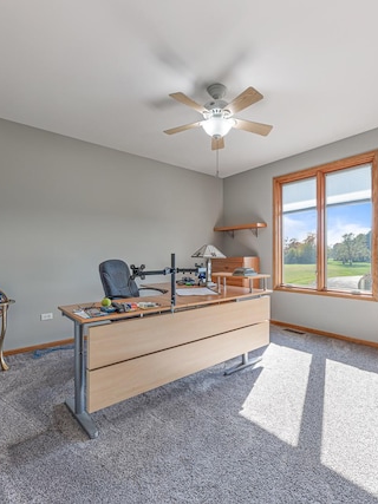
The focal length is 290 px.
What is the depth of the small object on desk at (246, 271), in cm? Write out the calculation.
Edges: (232, 272), (257, 272)
Real size ≈ 31.3 cm
Size in the image = 257 - 232 = 25 px
Depth = focal length * real size / size in the image = 290 * 31.3 / 25 = 363.1 cm
